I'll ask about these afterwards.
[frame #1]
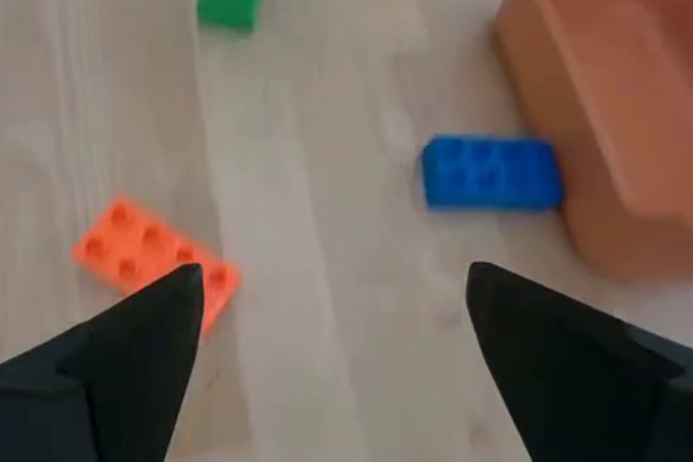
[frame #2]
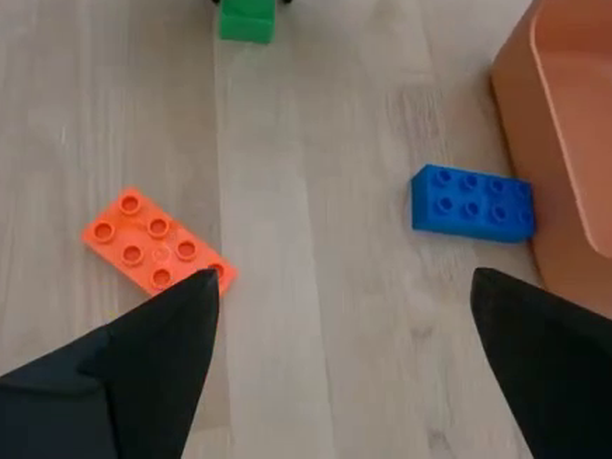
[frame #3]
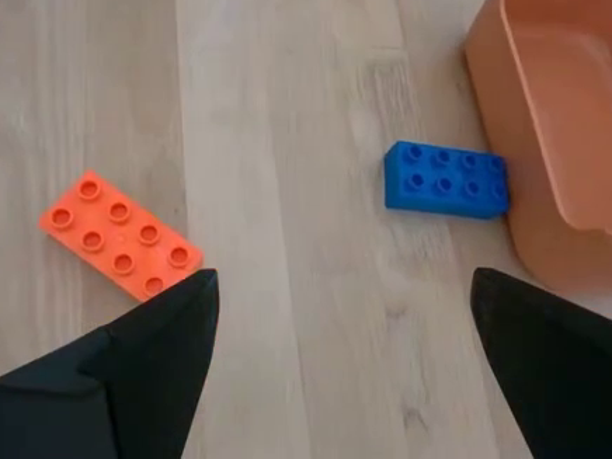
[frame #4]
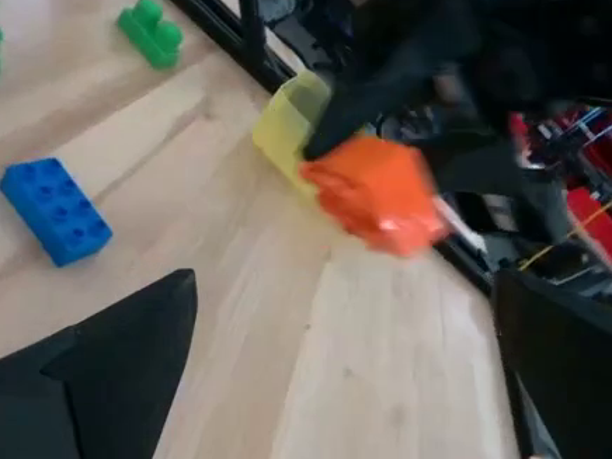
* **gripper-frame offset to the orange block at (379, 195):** Right 1 cm; up 1 cm; forward 4 cm.
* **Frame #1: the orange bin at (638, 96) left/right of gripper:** Right.
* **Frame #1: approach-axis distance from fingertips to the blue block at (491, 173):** 12 cm.
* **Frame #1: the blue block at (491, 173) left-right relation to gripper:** Right.
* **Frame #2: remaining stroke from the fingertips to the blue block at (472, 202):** 13 cm.
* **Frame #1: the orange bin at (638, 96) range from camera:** 28 cm.
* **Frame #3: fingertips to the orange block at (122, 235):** 12 cm.
